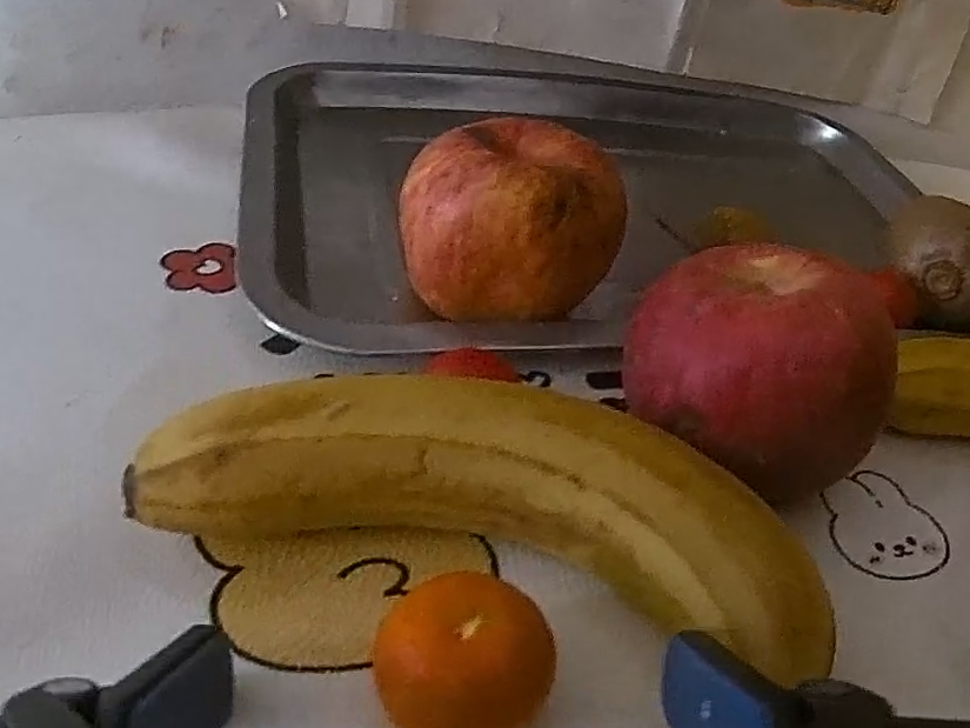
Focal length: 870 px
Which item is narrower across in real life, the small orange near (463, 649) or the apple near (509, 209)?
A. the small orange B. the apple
A
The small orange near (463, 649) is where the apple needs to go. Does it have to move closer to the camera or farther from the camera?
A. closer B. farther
A
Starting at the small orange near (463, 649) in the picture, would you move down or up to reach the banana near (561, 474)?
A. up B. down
A
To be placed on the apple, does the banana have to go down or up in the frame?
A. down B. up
B
